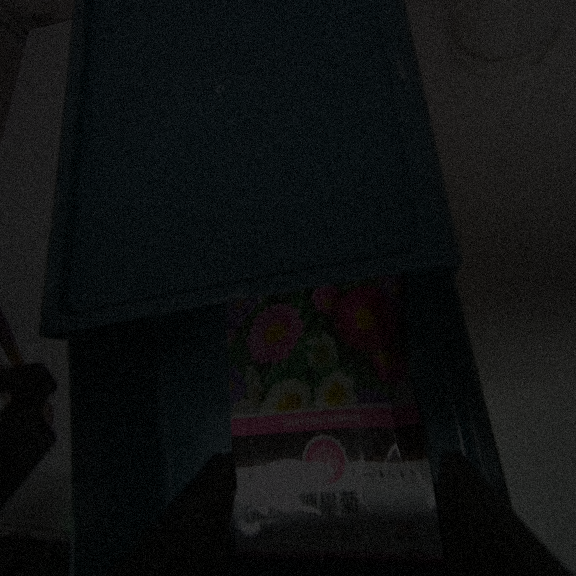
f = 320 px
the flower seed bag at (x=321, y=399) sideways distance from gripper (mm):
left 7
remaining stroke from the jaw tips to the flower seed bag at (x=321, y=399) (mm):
70
